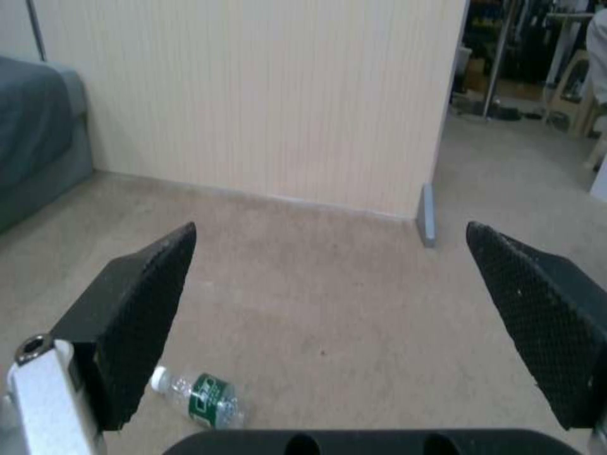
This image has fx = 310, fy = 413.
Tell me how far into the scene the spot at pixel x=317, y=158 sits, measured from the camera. approx. 109.1 cm
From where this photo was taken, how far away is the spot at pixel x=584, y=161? approx. 187.3 cm
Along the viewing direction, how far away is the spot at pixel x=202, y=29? approx. 96.7 cm
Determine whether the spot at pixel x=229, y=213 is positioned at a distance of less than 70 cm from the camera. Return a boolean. false
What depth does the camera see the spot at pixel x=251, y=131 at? approx. 108.1 cm
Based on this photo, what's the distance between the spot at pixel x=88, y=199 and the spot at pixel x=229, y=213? approx. 49.4 cm
